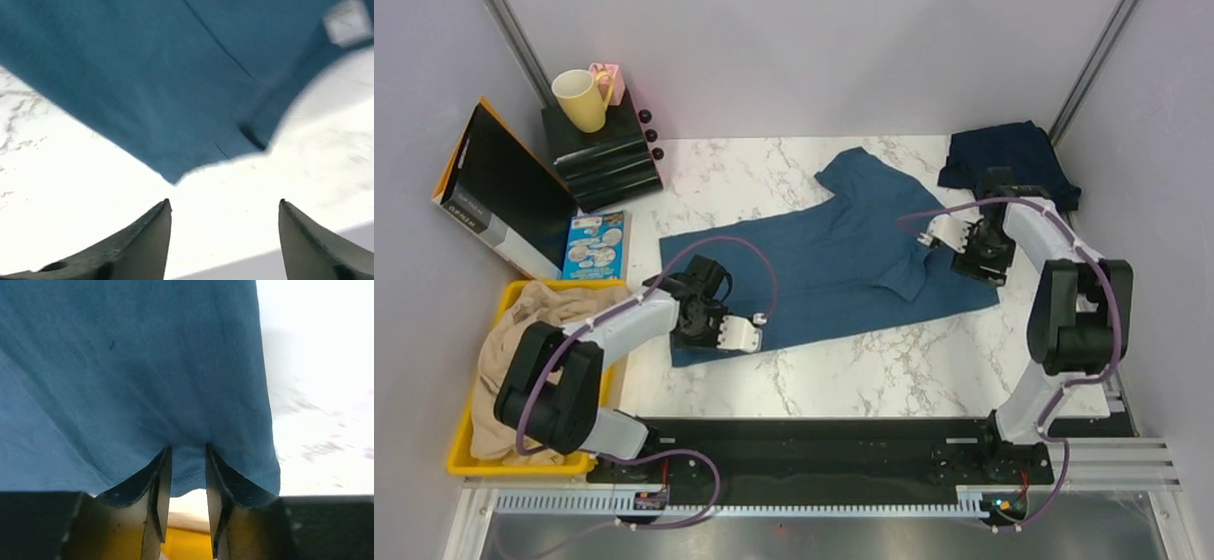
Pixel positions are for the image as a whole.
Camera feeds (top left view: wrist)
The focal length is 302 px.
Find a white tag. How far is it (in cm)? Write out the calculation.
Location: (348, 20)
Edges: (325, 30), (367, 14)
Span in the image = sqrt((367 - 325)**2 + (30 - 14)**2) = 45 px
Physical span ~ 2.0 cm
Distance = focal length * physical span / span in the image = 302 * 2.0 / 45 = 13.4 cm
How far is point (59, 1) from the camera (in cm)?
11.6
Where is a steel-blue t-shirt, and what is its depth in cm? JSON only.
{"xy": [137, 59], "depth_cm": 13.9}
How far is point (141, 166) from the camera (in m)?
0.195
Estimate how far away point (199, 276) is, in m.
0.401
